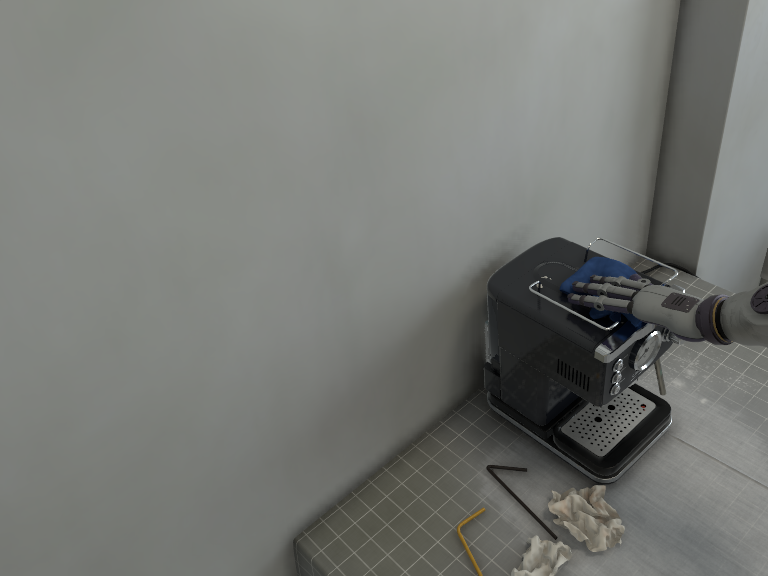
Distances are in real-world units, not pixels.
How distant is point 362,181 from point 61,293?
0.402m

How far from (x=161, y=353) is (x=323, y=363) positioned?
270 mm

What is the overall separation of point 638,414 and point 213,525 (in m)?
0.729

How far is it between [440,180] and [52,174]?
55.4 cm

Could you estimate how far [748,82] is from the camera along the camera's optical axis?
4.409 ft

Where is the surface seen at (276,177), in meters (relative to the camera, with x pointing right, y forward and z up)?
(-0.129, 0.845, 0.132)

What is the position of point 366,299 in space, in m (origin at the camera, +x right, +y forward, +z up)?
(-0.026, 1.047, -0.017)

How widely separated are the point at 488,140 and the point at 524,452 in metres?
0.547

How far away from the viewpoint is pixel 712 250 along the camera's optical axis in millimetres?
1582

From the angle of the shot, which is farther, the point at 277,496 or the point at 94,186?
the point at 277,496

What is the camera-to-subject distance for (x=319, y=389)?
3.472 feet

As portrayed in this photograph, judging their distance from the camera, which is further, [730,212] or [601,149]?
[730,212]

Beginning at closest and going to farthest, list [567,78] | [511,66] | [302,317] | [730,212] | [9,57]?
1. [9,57]
2. [302,317]
3. [511,66]
4. [567,78]
5. [730,212]

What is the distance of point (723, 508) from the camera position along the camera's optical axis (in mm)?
1114

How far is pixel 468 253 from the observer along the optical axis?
117.3cm

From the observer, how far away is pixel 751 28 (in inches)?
49.55

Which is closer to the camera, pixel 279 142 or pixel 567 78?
pixel 279 142

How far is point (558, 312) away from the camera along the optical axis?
1081mm

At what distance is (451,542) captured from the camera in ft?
3.686

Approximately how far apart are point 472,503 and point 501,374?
22.6cm

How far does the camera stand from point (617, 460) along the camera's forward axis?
3.789 feet

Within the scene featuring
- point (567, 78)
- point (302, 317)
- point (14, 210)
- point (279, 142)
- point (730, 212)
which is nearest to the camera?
point (14, 210)

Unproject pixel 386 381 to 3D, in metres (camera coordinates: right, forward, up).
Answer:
(0.004, 1.165, -0.154)
